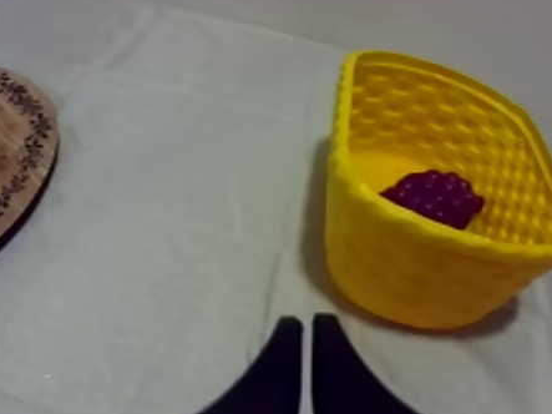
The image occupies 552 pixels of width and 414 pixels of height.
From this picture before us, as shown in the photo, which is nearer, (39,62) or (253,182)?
(253,182)

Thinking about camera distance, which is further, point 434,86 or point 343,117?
point 434,86

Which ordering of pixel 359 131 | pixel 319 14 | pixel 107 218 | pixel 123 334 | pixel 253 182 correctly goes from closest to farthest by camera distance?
pixel 123 334
pixel 107 218
pixel 253 182
pixel 359 131
pixel 319 14

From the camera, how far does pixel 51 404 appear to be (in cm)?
23.6

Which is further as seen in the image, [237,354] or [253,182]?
[253,182]

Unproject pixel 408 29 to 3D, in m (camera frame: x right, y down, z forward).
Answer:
(0.169, -0.236, 0.591)

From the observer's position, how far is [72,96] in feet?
1.414

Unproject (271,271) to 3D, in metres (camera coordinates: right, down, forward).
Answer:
(-0.004, 0.044, 0.335)

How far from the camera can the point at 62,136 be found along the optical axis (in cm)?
39.1

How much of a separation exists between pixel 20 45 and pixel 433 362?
0.529m

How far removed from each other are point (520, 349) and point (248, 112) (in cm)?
32.2

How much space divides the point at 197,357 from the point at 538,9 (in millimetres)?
588

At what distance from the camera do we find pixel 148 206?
0.355 meters

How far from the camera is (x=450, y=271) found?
25.8 centimetres

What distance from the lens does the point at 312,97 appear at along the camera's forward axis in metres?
0.506

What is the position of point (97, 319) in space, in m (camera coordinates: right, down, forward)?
(-0.112, 0.069, 0.281)

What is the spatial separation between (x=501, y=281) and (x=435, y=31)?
1.416 feet

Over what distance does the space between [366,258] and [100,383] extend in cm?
17.3

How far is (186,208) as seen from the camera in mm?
361

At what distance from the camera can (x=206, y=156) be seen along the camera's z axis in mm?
407

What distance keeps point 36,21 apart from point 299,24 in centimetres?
34.3

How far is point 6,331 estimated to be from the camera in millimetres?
260

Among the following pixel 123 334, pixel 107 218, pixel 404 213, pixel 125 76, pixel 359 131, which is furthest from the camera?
pixel 125 76
